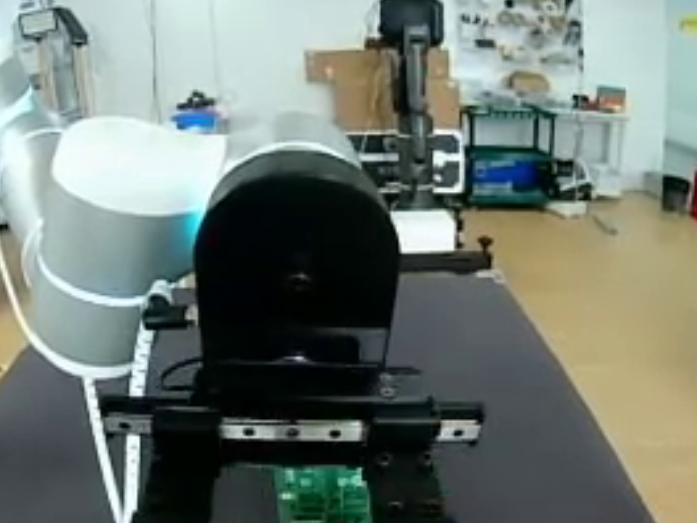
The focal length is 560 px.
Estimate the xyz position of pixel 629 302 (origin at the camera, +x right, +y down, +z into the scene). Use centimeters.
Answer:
(136.8, 16.2, 246.8)

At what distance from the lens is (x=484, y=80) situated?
4.118 m

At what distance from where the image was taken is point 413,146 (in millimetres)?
2681

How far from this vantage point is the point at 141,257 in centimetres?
29.7

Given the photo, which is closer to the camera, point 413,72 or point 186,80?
point 413,72

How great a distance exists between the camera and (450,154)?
3442mm

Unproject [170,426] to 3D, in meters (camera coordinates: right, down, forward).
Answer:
(-0.056, 0.051, 0.164)

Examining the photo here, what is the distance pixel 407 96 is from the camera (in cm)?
258.4

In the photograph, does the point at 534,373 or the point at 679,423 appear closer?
the point at 534,373

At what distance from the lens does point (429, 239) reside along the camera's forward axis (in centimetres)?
250.4

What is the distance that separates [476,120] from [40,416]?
159.03 inches

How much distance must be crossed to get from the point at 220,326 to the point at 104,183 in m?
0.147

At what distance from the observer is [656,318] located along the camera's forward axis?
229.3cm

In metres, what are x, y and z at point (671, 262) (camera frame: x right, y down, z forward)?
(1.928, -0.049, 2.934)

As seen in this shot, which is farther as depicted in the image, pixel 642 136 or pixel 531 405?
pixel 642 136

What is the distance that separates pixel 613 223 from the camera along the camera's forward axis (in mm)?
3666

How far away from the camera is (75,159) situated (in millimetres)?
286

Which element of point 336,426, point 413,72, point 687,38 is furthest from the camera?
point 687,38

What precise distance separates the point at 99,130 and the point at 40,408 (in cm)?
39.8

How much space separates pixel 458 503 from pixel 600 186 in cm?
449.8

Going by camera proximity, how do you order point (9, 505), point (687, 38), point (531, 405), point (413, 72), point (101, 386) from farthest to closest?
point (687, 38) > point (413, 72) > point (101, 386) > point (531, 405) > point (9, 505)

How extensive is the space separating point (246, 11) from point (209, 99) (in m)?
0.740

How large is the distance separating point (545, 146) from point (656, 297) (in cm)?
201.2
